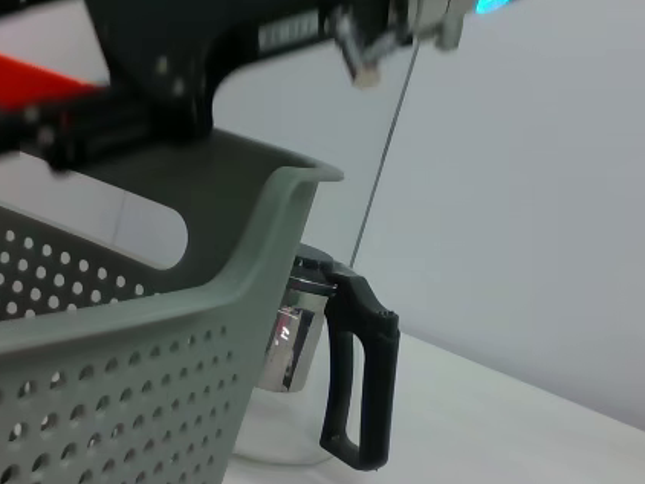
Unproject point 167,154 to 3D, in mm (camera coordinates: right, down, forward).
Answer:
(-63, -35, 378)

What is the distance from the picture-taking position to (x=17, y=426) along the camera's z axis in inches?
7.92

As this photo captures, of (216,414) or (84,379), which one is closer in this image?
(84,379)

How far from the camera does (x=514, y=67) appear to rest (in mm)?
901

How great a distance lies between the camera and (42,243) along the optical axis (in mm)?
404

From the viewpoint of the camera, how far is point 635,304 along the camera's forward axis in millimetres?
870

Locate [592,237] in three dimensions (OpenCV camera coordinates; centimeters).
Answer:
(25.3, -0.4, 88.2)

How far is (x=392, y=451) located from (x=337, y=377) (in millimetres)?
116

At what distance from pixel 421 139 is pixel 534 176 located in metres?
0.119

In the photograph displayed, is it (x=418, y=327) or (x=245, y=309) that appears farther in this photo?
(x=418, y=327)

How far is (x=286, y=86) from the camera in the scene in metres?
0.924

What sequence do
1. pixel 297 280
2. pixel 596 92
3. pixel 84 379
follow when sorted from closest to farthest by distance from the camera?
1. pixel 84 379
2. pixel 297 280
3. pixel 596 92

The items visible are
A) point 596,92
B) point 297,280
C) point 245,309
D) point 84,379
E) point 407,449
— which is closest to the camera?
point 84,379

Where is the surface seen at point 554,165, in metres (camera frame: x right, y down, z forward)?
(0.219, -0.072, 0.893)

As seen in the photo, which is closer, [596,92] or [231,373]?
[231,373]

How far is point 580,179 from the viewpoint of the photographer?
88.3 cm

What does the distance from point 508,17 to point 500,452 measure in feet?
1.411

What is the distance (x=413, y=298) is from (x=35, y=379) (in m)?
0.774

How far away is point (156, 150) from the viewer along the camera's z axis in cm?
38.0

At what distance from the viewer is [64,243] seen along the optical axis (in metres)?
0.401

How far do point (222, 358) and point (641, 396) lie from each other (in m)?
0.676

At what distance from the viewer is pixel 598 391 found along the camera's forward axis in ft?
2.917

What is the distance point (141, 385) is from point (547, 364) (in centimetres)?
71.6
